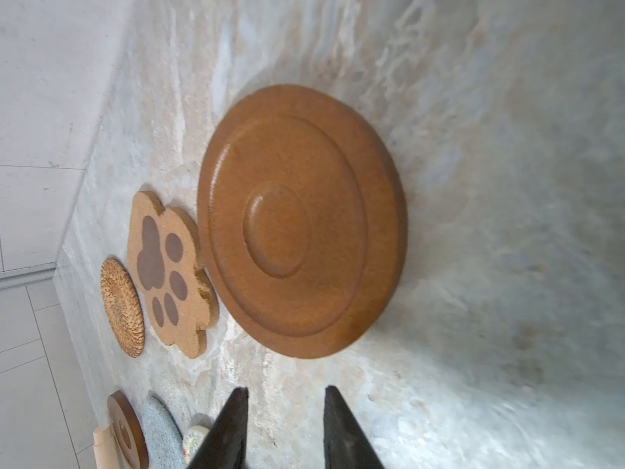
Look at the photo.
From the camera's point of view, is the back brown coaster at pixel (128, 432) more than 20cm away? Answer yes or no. Yes.
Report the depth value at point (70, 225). Around 35.1cm.
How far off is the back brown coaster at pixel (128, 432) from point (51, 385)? Around 37.2cm.
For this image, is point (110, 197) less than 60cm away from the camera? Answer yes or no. Yes.
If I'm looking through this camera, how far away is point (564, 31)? Around 7.3cm.
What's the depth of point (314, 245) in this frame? Around 10.9cm.
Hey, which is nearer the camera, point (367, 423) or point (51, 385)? Point (367, 423).
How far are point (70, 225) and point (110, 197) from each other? Around 19.1cm.
